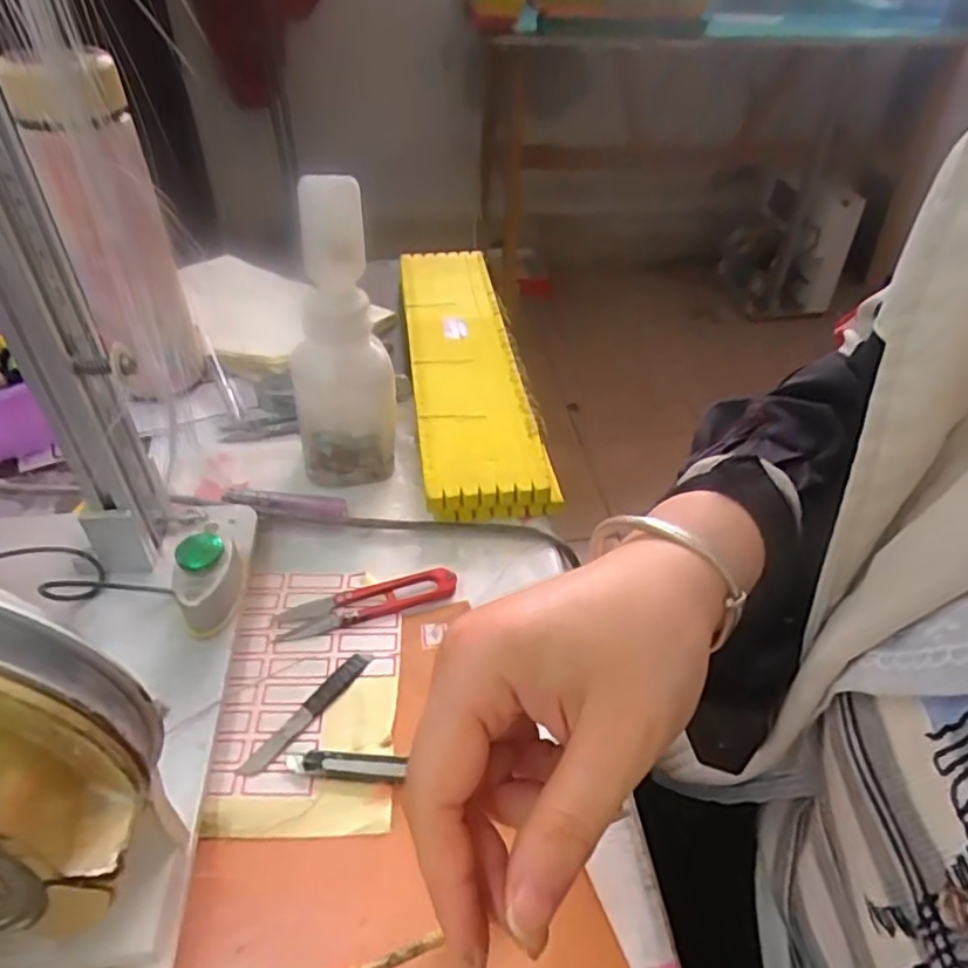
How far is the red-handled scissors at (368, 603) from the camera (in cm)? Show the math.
Edges: (278, 626), (456, 577)
Real size across the line of sight ~ 10.3 cm
Size in pixels = sqrt((456 - 278)**2 + (626 - 577)**2) = 185 px
Focal length ~ 690 px
Depth = focal length * real size / size in pixels = 690 * 10.3 / 185 = 38.4 cm
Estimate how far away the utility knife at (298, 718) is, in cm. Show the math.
Edges: (366, 654), (244, 776)
Real size across the line of sight ~ 8.4 cm
Size in pixels = sqrt((366 - 244)**2 + (776 - 654)**2) = 173 px
Depth = focal length * real size / size in pixels = 690 * 8.4 / 173 = 33.5 cm
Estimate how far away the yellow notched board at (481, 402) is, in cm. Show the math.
Edges: (460, 252), (496, 519)
Real size across the line of sight ~ 21.3 cm
Size in pixels = sqrt((496 - 460)**2 + (519 - 252)**2) = 269 px
Depth = focal length * real size / size in pixels = 690 * 21.3 / 269 = 54.6 cm
